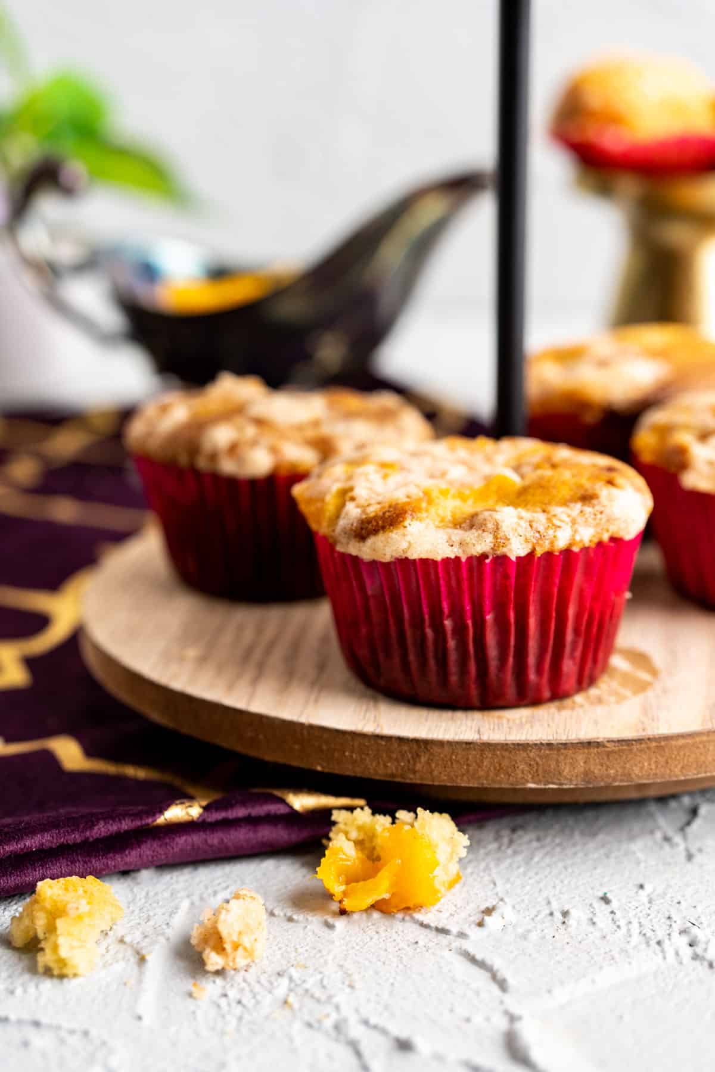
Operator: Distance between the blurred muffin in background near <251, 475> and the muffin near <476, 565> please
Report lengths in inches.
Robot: 3
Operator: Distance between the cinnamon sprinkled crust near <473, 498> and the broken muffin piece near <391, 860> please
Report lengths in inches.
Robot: 3
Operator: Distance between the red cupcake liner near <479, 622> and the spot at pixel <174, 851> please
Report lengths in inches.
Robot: 3
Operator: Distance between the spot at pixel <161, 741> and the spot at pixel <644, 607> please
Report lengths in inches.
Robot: 4
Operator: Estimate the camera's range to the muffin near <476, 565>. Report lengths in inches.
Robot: 15
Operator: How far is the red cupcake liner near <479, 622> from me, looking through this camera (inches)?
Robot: 15
